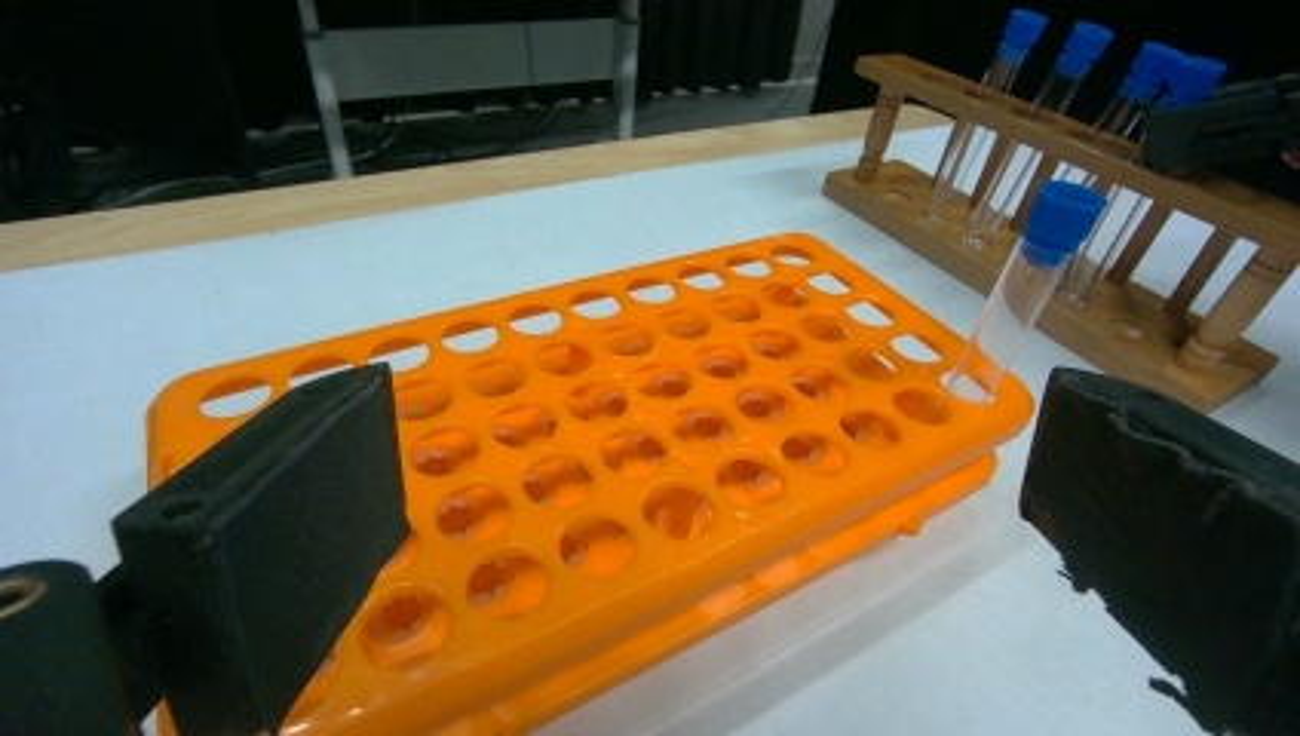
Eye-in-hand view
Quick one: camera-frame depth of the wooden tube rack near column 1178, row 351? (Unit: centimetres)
around 30 cm
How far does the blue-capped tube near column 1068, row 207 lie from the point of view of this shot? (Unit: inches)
around 7 in
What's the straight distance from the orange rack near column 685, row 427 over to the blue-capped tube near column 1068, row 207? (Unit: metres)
around 0.12 m
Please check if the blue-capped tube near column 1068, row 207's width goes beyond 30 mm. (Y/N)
N
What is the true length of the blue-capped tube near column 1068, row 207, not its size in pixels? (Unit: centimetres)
around 7 cm
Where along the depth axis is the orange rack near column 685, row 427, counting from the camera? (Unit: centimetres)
around 19 cm
